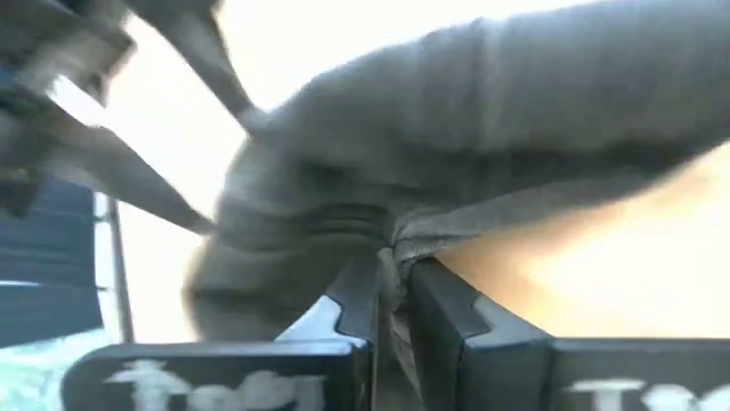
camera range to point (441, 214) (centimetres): 12
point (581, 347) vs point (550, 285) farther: point (550, 285)
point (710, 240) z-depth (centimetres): 9
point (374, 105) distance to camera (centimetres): 11
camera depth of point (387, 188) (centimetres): 12
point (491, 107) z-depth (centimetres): 11
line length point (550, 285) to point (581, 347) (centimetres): 8
